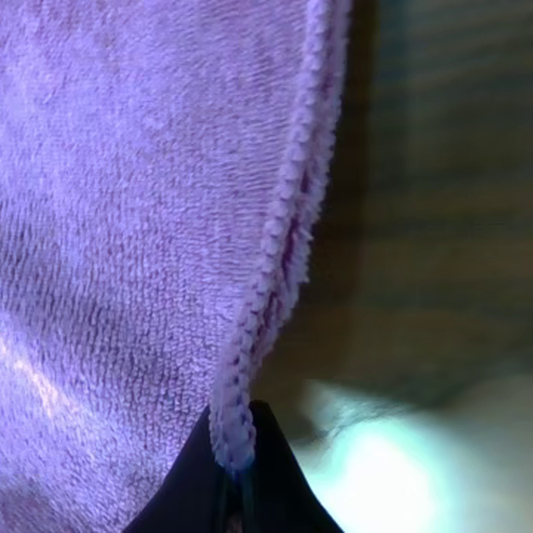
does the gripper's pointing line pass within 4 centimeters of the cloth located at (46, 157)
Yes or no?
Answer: no
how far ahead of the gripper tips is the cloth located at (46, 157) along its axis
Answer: Depth-wise, along the approach, the cloth located at (46, 157) lies in front of the fingers by 1.8 inches.
